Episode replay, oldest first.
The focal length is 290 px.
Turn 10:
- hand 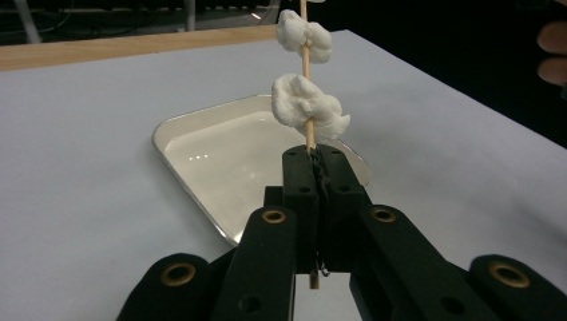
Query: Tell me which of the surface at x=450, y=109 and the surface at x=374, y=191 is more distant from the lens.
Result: surface at x=450, y=109
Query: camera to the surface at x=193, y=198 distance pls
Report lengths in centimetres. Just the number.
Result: 20.2
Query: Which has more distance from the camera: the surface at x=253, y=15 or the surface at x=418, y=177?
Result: surface at x=253, y=15
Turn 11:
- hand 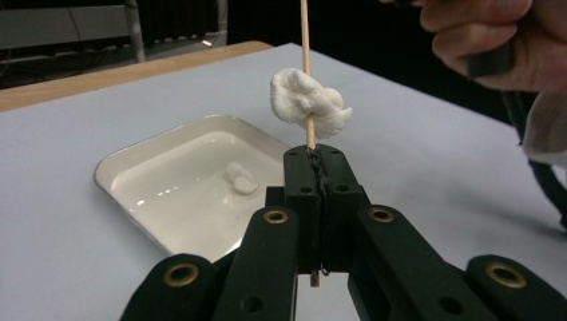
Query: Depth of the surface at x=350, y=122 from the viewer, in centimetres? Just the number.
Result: 38.4
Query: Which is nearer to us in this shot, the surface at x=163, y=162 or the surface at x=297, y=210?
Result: surface at x=297, y=210
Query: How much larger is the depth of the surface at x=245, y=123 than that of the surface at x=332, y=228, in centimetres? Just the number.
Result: 22.7
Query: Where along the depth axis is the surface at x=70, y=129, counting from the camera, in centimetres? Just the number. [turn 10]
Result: 24.6
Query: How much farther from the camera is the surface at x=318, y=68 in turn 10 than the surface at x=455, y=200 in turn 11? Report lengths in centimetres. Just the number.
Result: 14.4
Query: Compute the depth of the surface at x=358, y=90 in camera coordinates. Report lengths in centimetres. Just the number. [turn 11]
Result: 47.3
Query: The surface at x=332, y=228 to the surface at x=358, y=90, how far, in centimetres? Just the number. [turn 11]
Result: 42.9
